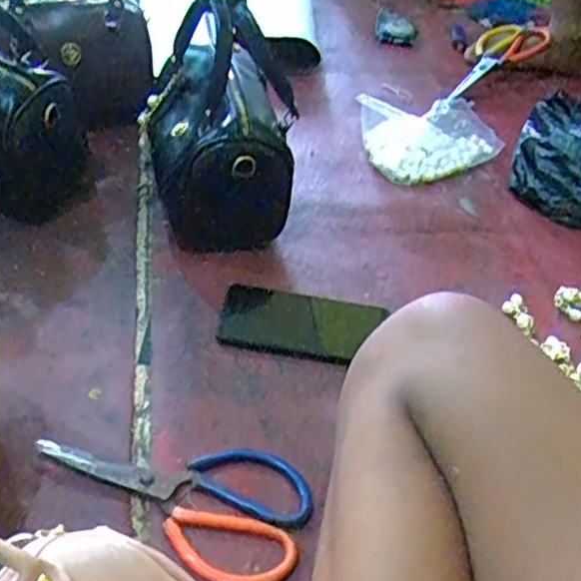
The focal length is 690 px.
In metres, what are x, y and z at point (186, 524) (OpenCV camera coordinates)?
(-0.080, 0.180, 0.528)

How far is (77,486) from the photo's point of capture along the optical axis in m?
0.538

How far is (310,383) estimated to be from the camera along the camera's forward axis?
64.4 cm

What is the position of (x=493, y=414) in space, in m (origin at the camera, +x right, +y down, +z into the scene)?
(0.127, 0.077, 0.433)

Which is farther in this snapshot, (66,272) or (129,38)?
(129,38)

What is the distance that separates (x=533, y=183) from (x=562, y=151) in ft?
0.193

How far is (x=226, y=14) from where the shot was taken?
0.690 m

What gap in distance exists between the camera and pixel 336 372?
64.6 cm

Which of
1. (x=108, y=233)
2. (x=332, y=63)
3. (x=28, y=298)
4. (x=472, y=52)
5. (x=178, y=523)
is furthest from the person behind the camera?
(x=472, y=52)

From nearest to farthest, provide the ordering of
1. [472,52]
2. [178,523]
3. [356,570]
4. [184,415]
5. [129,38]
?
[356,570]
[178,523]
[184,415]
[129,38]
[472,52]

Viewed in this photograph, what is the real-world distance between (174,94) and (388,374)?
0.491m

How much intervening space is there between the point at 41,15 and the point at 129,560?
0.672 metres

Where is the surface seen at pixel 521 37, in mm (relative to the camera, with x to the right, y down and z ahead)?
(397, -435, 1195)

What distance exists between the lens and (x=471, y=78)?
1154mm

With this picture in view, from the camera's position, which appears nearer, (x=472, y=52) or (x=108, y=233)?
(x=108, y=233)

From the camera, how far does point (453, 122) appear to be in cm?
98.2

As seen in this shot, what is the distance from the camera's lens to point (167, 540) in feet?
1.701

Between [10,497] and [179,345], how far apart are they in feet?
0.656

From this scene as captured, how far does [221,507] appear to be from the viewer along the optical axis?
1.763 ft

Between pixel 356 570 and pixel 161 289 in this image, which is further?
pixel 161 289

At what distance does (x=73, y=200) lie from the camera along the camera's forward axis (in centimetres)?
75.8

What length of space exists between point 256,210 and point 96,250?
0.182m

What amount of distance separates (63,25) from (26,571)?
693 mm
